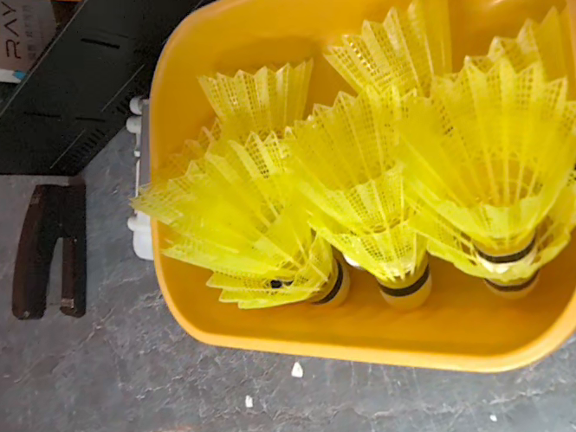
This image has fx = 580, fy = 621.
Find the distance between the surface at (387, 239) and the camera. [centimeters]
23.8 cm
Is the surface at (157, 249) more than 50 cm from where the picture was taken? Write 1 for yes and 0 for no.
0
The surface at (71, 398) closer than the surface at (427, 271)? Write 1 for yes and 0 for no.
0
